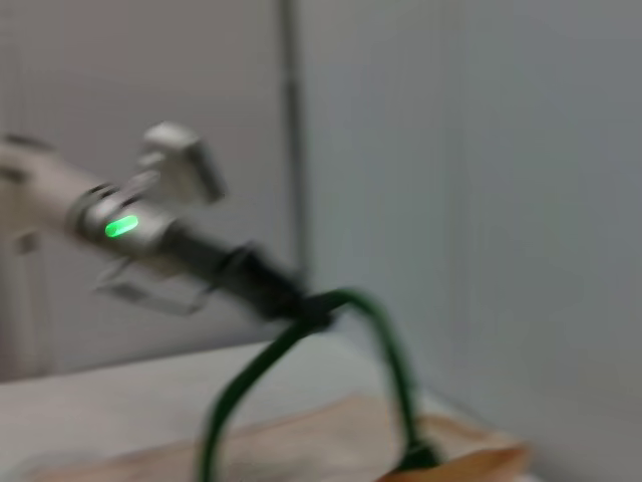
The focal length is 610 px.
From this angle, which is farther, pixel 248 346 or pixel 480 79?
pixel 248 346

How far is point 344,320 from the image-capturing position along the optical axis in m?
0.96

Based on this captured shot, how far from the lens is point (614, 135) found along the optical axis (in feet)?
1.58

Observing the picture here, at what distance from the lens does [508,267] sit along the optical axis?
0.62m

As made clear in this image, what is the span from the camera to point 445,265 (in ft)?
2.34

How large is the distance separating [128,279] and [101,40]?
0.32 metres

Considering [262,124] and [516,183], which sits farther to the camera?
[262,124]

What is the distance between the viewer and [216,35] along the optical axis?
865 mm

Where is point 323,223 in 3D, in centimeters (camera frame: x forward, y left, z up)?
(94.8, 0.7, 3.0)

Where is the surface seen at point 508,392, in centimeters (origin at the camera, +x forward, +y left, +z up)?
(64.0, -18.9, -15.7)

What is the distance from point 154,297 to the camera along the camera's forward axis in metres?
0.87

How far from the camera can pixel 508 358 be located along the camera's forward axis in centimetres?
63.8

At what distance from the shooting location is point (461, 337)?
70.4 cm

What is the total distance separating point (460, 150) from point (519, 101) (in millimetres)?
97

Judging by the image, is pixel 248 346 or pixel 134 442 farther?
pixel 248 346

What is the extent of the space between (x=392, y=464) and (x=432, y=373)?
0.707 ft

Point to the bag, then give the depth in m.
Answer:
[302, 446], 0.591 m

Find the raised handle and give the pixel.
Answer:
(371, 321)

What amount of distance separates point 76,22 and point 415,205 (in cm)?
48.9
